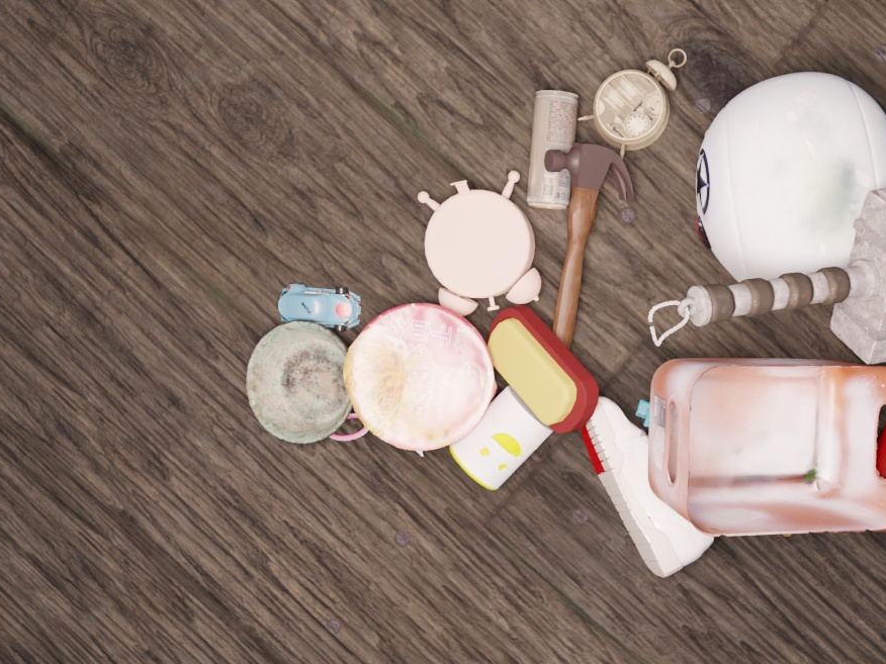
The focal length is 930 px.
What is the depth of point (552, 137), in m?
1.094
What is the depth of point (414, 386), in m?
1.113
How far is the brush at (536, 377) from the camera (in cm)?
111.4
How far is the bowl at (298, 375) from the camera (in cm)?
119.0
